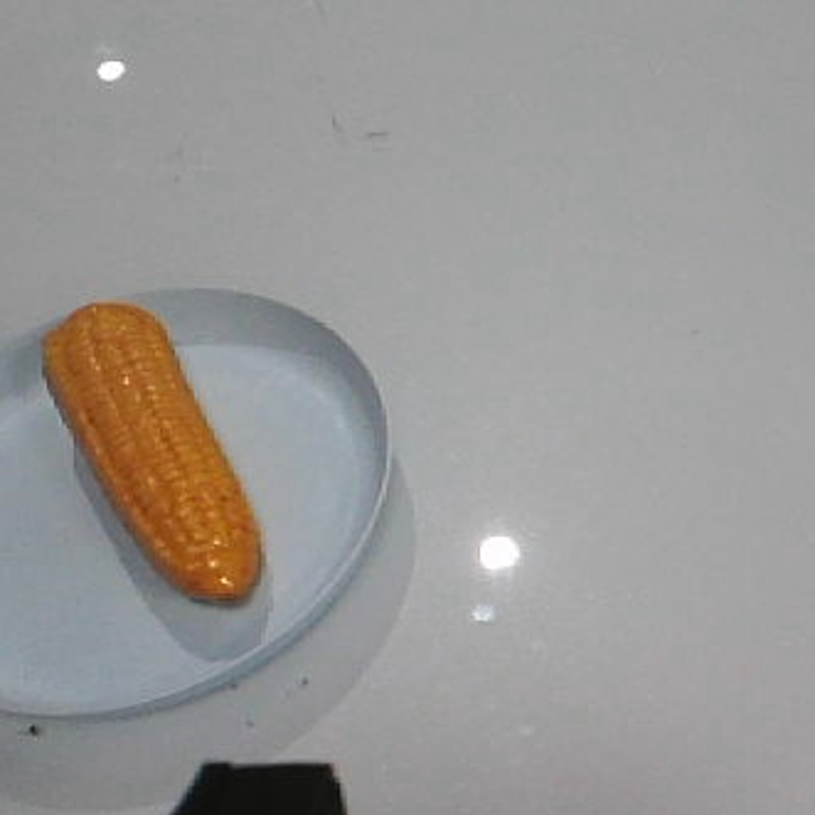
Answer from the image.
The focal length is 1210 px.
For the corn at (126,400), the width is 3.9 cm.
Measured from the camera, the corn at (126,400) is 42.0 cm away.
